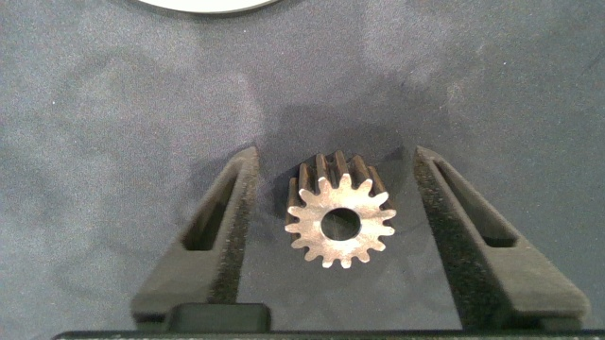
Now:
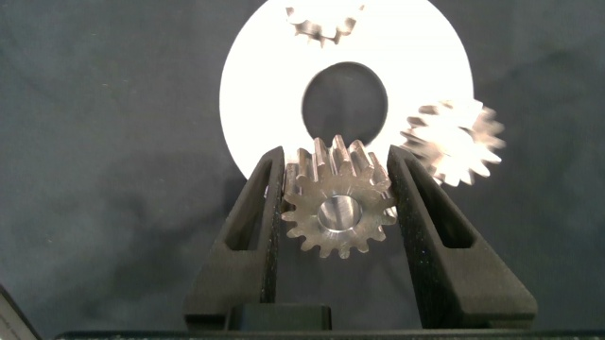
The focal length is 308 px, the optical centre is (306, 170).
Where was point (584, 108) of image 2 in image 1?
out of view
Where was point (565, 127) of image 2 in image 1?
out of view
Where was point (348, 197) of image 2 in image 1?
moved
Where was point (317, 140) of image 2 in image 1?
moved
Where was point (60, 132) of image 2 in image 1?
out of view
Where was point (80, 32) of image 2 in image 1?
out of view
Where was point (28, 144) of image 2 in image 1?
out of view
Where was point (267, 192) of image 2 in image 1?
on the gripper
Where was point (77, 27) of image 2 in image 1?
out of view
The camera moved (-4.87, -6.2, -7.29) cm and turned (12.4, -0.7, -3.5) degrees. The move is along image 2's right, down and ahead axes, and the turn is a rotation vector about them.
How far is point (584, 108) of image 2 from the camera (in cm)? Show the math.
Same point in image 1: out of view, so can't triangulate
Depth by eye ≈ 18.2 cm
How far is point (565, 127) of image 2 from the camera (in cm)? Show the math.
Same point in image 1: out of view, so can't triangulate
Depth by eye ≈ 18.3 cm
